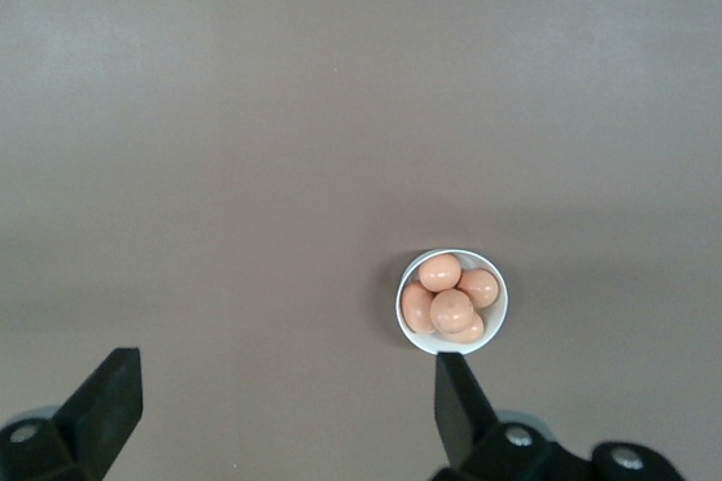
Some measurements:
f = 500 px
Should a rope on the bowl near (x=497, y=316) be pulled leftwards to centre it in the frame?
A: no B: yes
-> B
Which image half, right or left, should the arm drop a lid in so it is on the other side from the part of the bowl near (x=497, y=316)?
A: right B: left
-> B
